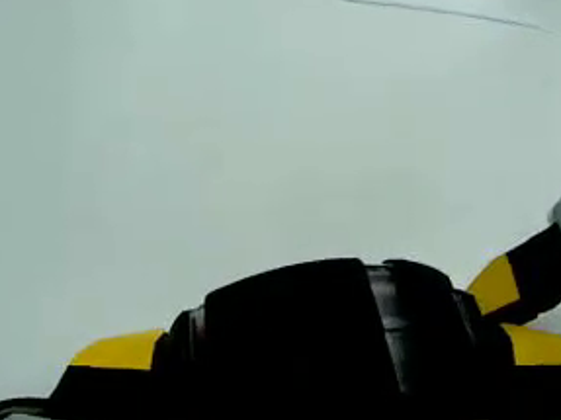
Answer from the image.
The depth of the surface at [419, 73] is 32.4 centimeters.
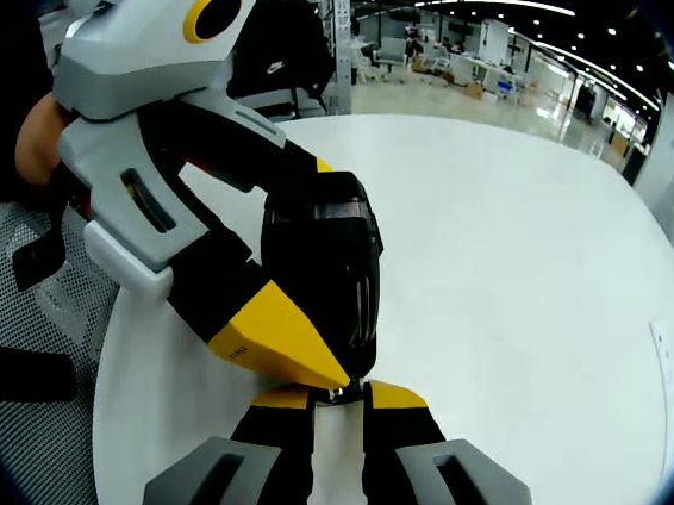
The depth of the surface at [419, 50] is 330.8 centimeters.
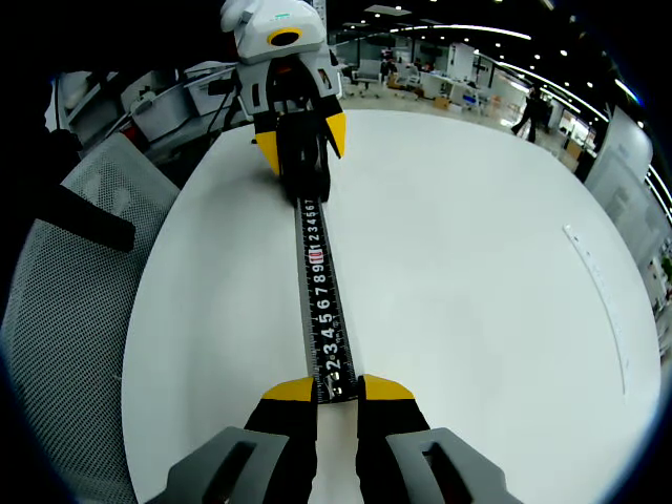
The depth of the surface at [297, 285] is 16.7 centimeters.
